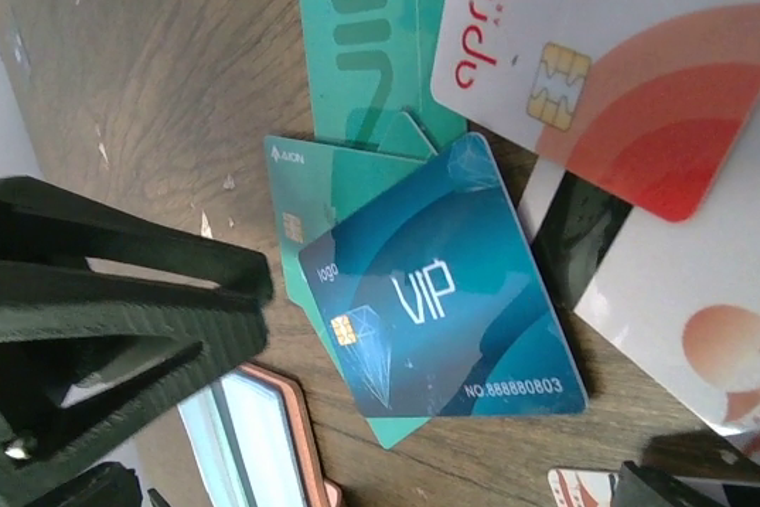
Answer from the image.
(1) Regarding the picture, is the blue VIP card located at (426, 286) down or up from the teal card located at (370, 13)?
Solution: down
(2) Which lateral direction decreases the gripper's distance from the blue VIP card located at (426, 286)?
Solution: right
